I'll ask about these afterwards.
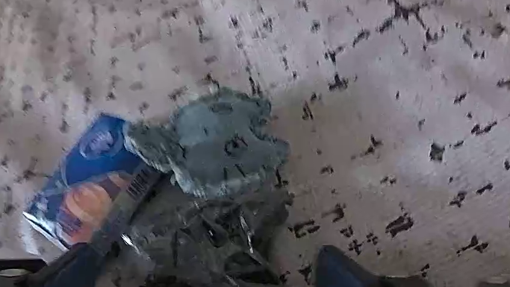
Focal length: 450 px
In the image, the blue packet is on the left.
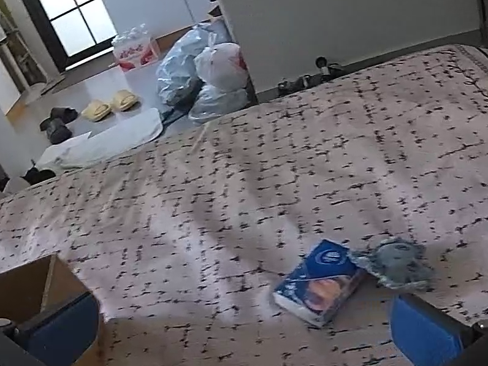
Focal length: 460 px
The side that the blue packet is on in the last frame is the right.
